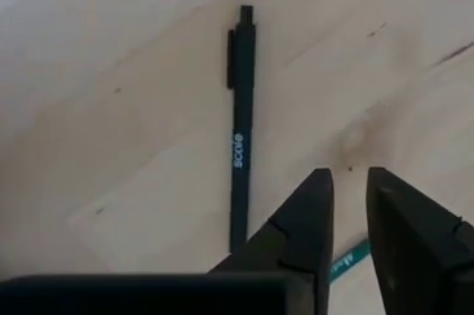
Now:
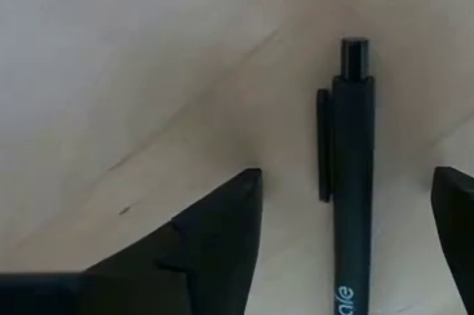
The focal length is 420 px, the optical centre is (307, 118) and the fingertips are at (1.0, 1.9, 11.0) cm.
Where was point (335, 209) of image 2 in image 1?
[234, 96]
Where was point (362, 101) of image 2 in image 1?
[250, 38]
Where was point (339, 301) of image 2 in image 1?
[234, 144]
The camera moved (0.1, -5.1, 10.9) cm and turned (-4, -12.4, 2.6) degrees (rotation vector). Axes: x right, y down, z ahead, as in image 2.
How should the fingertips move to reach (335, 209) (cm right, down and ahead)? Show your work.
Match in image 1: (234, 96)
Lens distortion: small
Without the rotation = (234, 96) rotated by (4, 12.4, -2.6) degrees = (324, 68)
Disparity in y = 68 − 209 = -141 px
Pixels from centre = 68 − 118 = -50 px
Depth = (focal length × move down − pixels from centre × move ahead) ÷ disparity = (420 × (-5.1) − (-50) × 10.9) ÷ (-141) = (-2142 − (-545)) ÷ (-141) = -1597 ÷ (-141) = 11.3 cm
Right of the camera = (x − centre x) × depth ÷ focal length = (335 − 307) × 11.3 ÷ 420 = 0.8 cm
Down from the camera = (y − centre y) × depth ÷ focal length = (209 − 118) × 11.3 ÷ 420 = 2.4 cm
From the fingertips = (right, down, depth) − fingertips = (0.8, 2.4, 11.3) − (1.0, 1.9, 11.0) = (-0.2, 0.5, 0.3) cm
Between the fingers? yes
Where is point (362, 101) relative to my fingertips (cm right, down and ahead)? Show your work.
Match in image 1: (250, 38)
Lens distortion: small
Without the rotation = (250, 38) rotated by (4, 12.4, -2.6) degrees = (337, 8)
Disparity in y = 8 − 101 = -93 px
Pixels from centre = 8 − 118 = -110 px
Depth = (focal length × move down − pixels from centre × move ahead) ÷ disparity = (420 × (-5.1) − (-110) × 10.9) ÷ (-93) = (-2142 − (-1199)) ÷ (-93) = -943 ÷ (-93) = 10.1 cm
Right of the camera = (x − centre x) × depth ÷ focal length = (362 − 307) × 10.1 ÷ 420 = 1.3 cm
Down from the camera = (y − centre y) × depth ÷ focal length = (101 − 118) × 10.1 ÷ 420 = -0.4 cm
From the fingertips = (right, down, depth) − fingertips = (1.3, -0.4, 10.1) − (1.0, 1.9, 11.0) = (0.3, -2.3, -0.9) cm
Between the fingers? no
